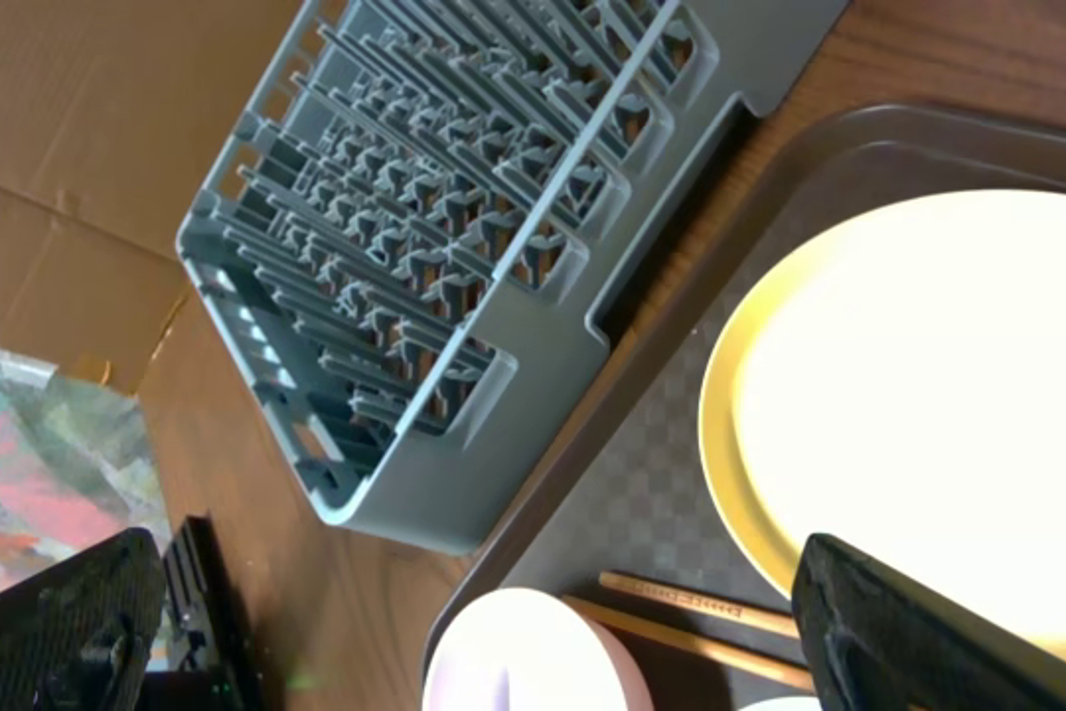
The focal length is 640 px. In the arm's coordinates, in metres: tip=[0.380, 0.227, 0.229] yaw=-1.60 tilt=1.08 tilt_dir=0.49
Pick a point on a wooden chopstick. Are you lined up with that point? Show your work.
Wooden chopstick: at (684, 599)
Spot straight below the gripper: (872, 633)
Gap right in the picture ~ -0.076 m
Gap up in the picture ~ 0.017 m
Picture right, in the arm's axes = (cos(yaw), sin(yaw)) = (cos(-1.60), sin(-1.60)) = (-0.029, -1.000)
Picture up, in the arm's axes = (-sin(yaw), cos(yaw)) = (1.000, -0.029)
Move = gap right * picture right + gap up * picture up = -0.076 * (-0.029, -1.000) + 0.017 * (1.000, -0.029) = (0.019, 0.076) m
Goal = tip + move = (0.380, 0.227) + (0.019, 0.076) = (0.399, 0.303) m
Distance to move = sqrt(0.019**2 + 0.076**2) = 0.078 m
Lined up (within 0.02 m)? 0.078 >= 0.02, so no
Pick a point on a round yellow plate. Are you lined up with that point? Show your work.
Round yellow plate: at (903, 397)
Spot straight below the gripper: (872, 633)
Gap right in the picture ~ 0.032 m
Gap up in the picture ~ 0.090 m
Picture right, in the arm's axes = (cos(yaw), sin(yaw)) = (cos(-1.60), sin(-1.60)) = (-0.029, -1.000)
Picture up, in the arm's axes = (-sin(yaw), cos(yaw)) = (1.000, -0.029)
Move = gap right * picture right + gap up * picture up = 0.032 * (-0.029, -1.000) + 0.090 * (1.000, -0.029) = (0.089, -0.035) m
Goal = tip + move = (0.380, 0.227) + (0.089, -0.035) = (0.469, 0.192) m
Distance to move = sqrt(0.089**2 + (-0.035)**2) = 0.096 m
Lined up (within 0.02 m)? 0.096 >= 0.02, so no
